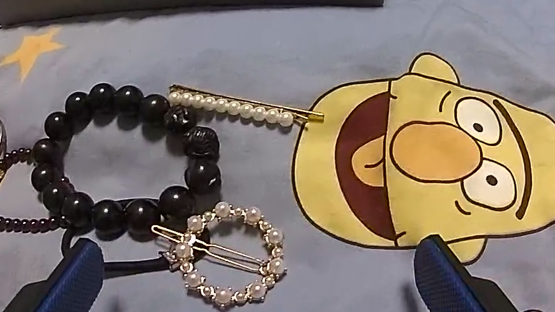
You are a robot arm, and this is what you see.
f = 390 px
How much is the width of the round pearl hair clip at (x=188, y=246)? 4.0 centimeters
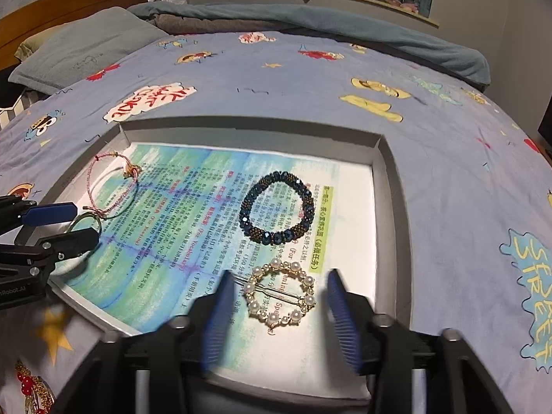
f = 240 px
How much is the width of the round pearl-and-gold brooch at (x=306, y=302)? 4.0 centimeters
